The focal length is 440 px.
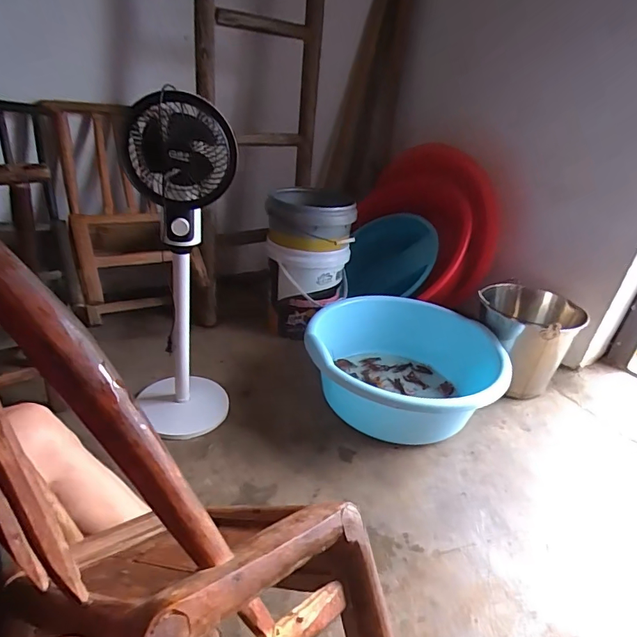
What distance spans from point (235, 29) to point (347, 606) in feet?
4.052

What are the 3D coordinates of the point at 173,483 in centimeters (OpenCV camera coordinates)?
(-11.6, 13.1, 35.3)

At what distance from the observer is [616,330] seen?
1.527 m

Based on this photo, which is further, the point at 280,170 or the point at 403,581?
the point at 280,170

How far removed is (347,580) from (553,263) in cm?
138.5

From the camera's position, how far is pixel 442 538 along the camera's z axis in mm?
962

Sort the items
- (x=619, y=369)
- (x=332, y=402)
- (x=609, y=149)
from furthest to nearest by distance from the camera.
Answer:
1. (x=619, y=369)
2. (x=609, y=149)
3. (x=332, y=402)

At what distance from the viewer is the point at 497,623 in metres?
0.824

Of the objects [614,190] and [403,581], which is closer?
[403,581]

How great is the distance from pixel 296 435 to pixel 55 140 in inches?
40.29

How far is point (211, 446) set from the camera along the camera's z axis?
1.086m

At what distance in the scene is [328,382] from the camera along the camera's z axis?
1.128m

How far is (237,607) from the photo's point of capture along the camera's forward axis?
35.9 cm

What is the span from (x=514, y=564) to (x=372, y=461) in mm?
370

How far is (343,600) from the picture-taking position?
1.509 ft

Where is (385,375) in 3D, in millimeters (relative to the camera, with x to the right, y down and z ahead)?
(215, 183, 1413)

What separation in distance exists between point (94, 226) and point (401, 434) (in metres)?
1.045

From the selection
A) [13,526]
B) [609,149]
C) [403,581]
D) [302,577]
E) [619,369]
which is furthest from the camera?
[619,369]

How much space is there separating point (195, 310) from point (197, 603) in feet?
3.966

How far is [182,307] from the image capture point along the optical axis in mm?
1048

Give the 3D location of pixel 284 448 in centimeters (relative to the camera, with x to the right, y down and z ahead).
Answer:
(-8.6, 32.7, 111.7)

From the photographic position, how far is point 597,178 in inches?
56.00

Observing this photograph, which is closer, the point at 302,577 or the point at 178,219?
the point at 302,577
